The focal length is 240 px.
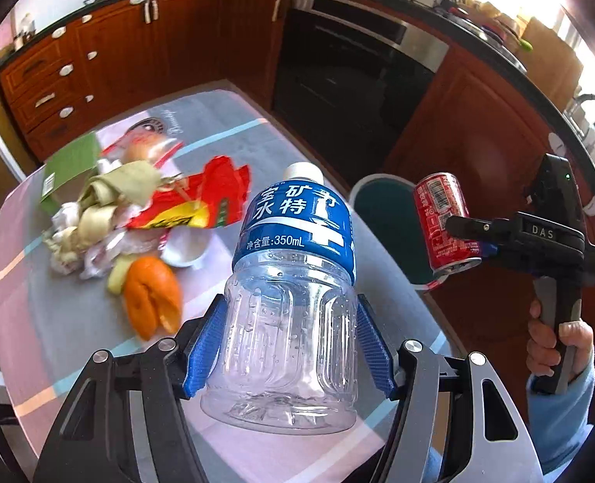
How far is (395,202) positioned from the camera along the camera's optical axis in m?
0.475

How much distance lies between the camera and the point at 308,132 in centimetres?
89.4

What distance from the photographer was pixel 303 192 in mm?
114

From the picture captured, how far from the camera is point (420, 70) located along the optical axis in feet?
1.334

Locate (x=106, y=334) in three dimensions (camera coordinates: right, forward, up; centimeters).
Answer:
(-19.6, 17.5, -9.8)

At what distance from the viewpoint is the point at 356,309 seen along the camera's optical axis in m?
0.102

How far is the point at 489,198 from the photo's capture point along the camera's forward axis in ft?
1.408

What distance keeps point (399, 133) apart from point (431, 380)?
0.658 metres

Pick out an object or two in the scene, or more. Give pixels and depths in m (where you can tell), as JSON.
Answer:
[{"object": "bin", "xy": [389, 221], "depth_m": 0.522}, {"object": "clear empty water bottle", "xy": [292, 290]}, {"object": "dented red can", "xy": [445, 225], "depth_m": 0.184}, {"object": "orange peel", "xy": [152, 302], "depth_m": 0.182}, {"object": "green carton", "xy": [69, 170]}]

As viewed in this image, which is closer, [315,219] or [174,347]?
[174,347]

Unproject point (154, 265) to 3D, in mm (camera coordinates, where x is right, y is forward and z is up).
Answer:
(-128, 187, -22)

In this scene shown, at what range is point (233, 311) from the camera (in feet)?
0.310

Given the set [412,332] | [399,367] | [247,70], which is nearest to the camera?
[399,367]

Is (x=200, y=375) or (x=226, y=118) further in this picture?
(x=226, y=118)

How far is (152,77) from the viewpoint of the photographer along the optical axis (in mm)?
858

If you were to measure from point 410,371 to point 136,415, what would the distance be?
0.243m

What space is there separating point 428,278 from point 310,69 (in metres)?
0.757

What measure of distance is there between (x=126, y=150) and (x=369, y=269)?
355 millimetres
